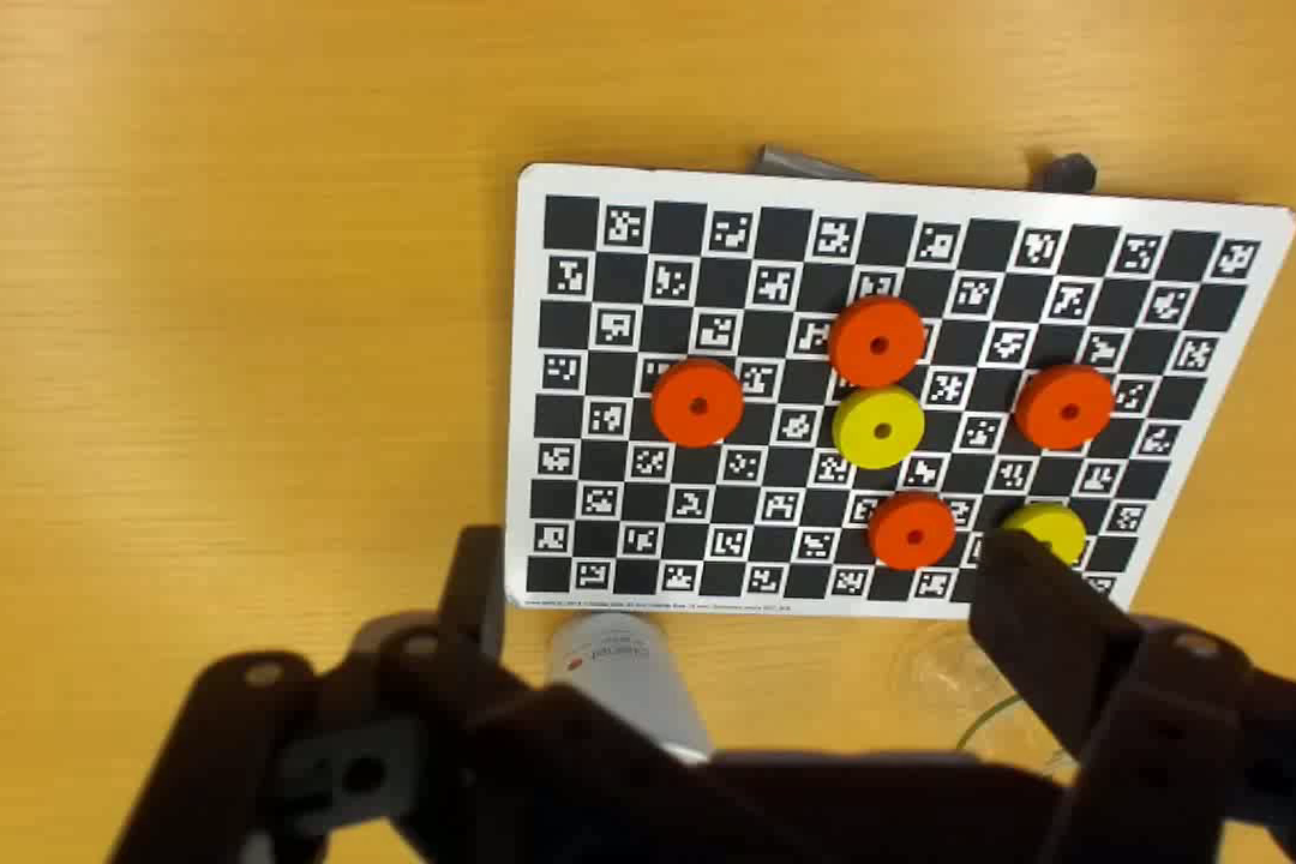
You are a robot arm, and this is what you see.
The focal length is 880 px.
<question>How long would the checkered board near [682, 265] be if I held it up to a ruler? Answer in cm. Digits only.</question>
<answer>29.9</answer>
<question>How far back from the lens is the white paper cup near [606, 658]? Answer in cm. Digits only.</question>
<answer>38.2</answer>
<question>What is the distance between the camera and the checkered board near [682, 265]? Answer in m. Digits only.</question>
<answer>0.336</answer>
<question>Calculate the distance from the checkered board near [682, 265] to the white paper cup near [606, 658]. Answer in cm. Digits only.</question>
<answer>17.0</answer>
